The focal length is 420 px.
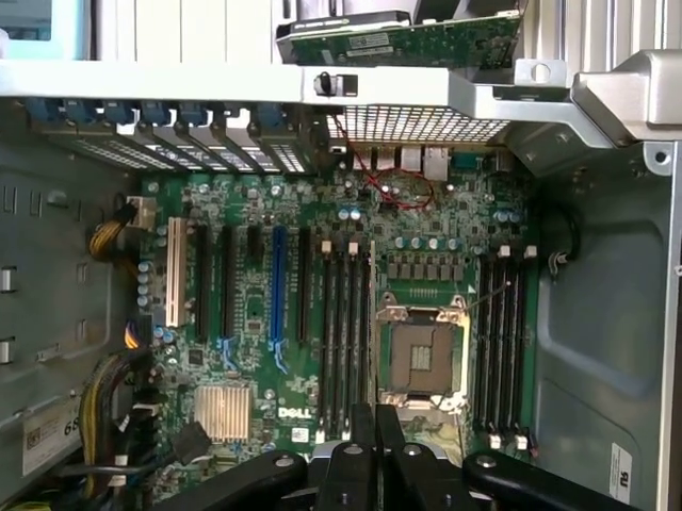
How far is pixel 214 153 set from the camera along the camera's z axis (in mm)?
278

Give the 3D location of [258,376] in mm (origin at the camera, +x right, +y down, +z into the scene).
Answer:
(-67, 95, 342)

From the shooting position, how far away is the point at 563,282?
30.5cm

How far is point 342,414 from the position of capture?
33.8 cm

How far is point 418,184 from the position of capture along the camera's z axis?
1.099 ft

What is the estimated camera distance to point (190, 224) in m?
0.331

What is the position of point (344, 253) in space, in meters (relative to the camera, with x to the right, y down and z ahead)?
(0.004, -0.005, 0.332)

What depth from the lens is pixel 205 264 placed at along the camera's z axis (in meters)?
0.336

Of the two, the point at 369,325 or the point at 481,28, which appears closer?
the point at 481,28

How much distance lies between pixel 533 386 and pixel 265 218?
0.253m

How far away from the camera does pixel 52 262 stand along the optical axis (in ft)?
0.832

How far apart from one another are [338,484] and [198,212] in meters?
0.292

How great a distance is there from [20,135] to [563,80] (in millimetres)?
281

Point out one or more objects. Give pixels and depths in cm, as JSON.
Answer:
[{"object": "small silver heatsink", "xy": [221, 412], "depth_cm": 33.7}]

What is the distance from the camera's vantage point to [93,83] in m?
0.187

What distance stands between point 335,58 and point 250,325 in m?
0.213

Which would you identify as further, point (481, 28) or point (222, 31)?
point (222, 31)

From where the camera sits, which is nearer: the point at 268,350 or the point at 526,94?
the point at 526,94
